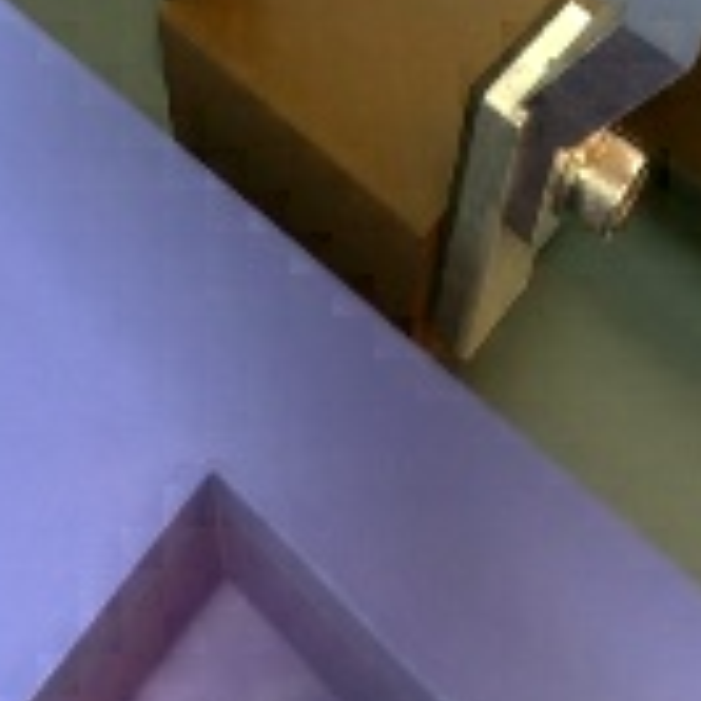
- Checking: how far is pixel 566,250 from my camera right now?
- Its depth is about 0.174 metres.
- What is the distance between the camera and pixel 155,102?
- Pixel 155,102 sits about 0.189 metres away.
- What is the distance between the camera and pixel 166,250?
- The camera is 0.098 metres from pixel 166,250.
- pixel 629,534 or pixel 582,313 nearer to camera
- It looks like pixel 629,534 is nearer.
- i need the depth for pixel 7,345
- Around 0.091 metres.
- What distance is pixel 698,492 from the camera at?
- 0.150 metres or so.
